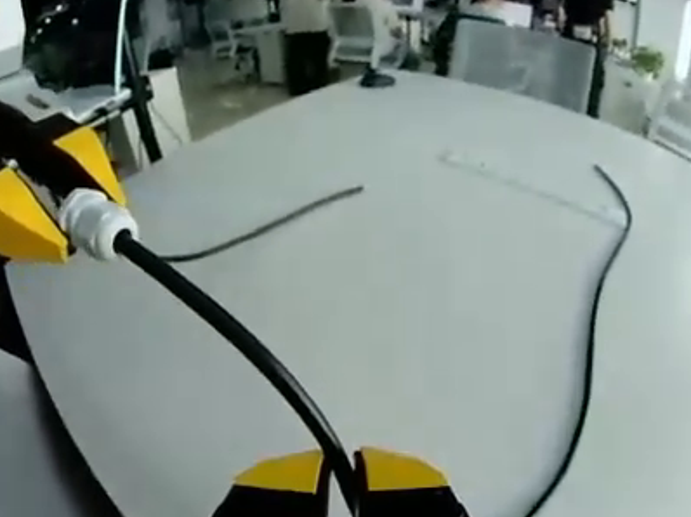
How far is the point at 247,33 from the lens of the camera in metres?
3.789

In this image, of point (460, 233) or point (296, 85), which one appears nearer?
point (460, 233)

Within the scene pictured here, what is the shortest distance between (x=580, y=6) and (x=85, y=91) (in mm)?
3524

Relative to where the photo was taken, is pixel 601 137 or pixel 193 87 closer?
pixel 601 137

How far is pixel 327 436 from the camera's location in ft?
0.355

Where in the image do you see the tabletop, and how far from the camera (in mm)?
[452, 259], 364 mm

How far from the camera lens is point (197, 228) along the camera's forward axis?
42.4 cm

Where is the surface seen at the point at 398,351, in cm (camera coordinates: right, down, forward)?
(4.2, 7.2, 27.9)

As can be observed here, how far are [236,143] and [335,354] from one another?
500mm

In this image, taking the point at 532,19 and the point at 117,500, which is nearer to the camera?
the point at 117,500

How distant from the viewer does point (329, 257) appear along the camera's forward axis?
37.0cm

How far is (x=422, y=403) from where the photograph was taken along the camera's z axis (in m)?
0.243

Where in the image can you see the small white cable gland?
[94,228]

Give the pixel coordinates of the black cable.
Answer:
(230, 333)

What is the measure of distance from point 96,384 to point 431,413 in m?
0.275

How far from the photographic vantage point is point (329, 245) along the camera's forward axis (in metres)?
0.386

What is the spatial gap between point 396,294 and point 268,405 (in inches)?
5.91

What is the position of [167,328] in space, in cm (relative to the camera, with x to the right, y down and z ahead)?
(-16.0, 6.3, 30.1)

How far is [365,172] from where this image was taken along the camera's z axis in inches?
20.30

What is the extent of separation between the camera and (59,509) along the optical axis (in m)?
0.158
